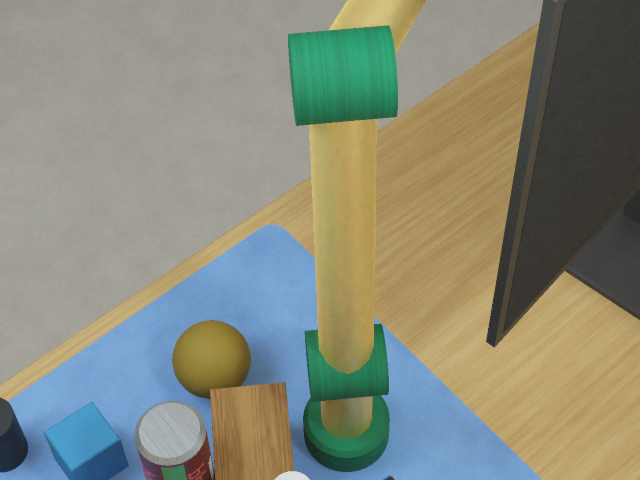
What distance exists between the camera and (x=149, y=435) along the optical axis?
3.217 feet

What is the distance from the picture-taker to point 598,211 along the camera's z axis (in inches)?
40.05

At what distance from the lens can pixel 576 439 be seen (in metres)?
1.12

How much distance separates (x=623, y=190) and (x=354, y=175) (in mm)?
307

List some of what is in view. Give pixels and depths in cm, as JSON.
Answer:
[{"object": "block", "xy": [86, 446], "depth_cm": 106.7}]

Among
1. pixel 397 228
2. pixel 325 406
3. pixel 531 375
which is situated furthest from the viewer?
pixel 397 228

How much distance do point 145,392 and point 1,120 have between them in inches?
48.19

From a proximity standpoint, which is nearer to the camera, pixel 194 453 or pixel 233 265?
pixel 194 453

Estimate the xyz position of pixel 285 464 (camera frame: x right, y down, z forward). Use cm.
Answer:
(-2.7, 17.3, 102.8)

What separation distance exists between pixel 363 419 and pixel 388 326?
138 mm

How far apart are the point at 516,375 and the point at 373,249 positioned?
308mm

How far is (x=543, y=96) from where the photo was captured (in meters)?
0.77

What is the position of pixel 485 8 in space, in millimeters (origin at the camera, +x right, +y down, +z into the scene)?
(297, -416, 2394)

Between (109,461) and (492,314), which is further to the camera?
(109,461)

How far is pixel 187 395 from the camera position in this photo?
3.774ft

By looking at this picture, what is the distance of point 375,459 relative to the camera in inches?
43.45

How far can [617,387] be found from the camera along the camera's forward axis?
3.766 feet

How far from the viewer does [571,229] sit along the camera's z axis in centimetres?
98.4
